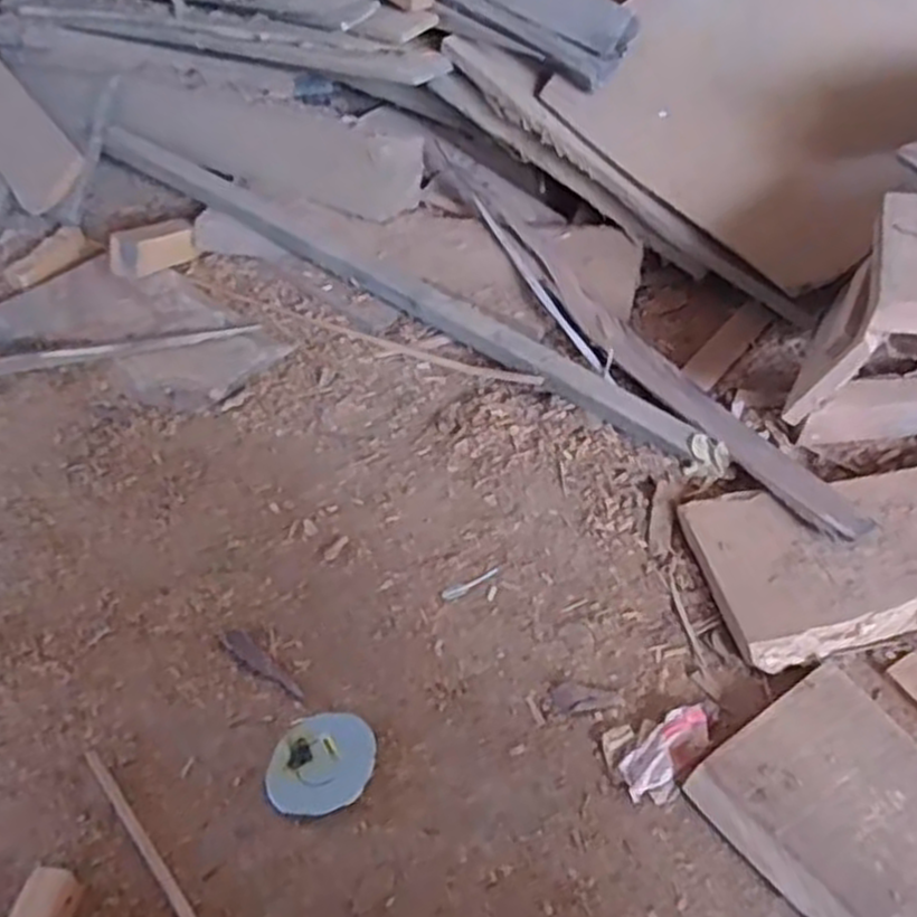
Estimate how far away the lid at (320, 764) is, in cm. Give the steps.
Opposite edges: (268, 764), (375, 764)
Real size ≈ 10.8 cm
Size in the image = 375 - 268 = 107 px
Focal length ≈ 870 px
Distance = focal length · real size / size in the image = 870 · 10.8 / 107 = 87.8 cm
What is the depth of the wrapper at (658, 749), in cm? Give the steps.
Opposite edges: (708, 717), (629, 796)
Real size ≈ 11.0 cm
Size in the image = √((708 - 629)² + (796 - 717)²) = 112 px
Distance = focal length · real size / size in the image = 870 · 11.0 / 112 = 85.4 cm
